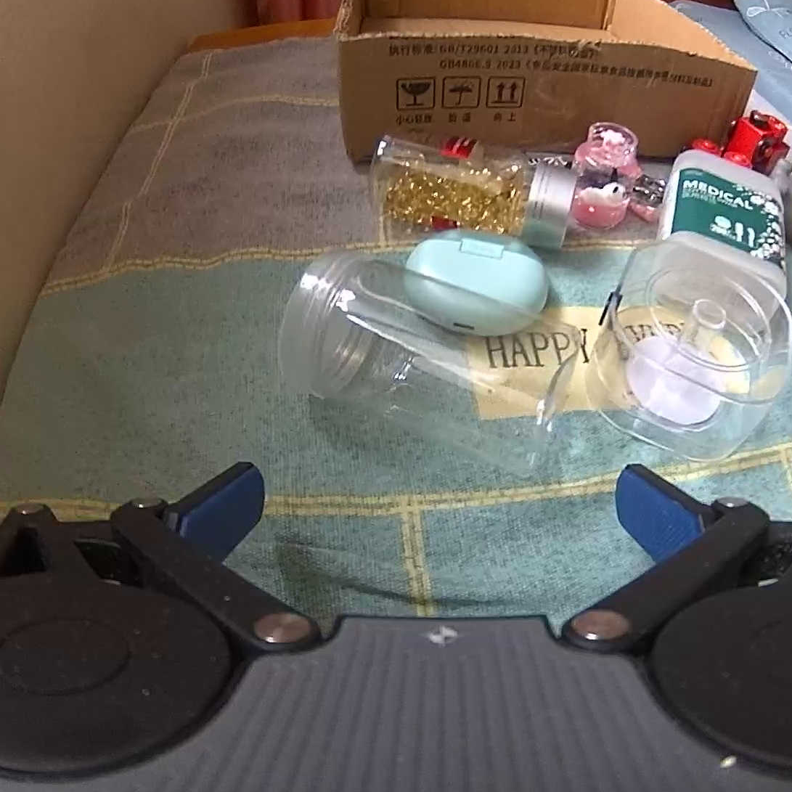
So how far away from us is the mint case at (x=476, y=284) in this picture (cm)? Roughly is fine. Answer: 21 cm.
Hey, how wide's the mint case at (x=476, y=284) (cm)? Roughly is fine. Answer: 6 cm.
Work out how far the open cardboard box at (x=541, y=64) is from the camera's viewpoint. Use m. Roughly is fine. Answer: 0.26 m.
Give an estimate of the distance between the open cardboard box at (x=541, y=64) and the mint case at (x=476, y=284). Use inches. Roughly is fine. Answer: 5 in.
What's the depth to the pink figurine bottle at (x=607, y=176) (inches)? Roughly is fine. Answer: 10 in.
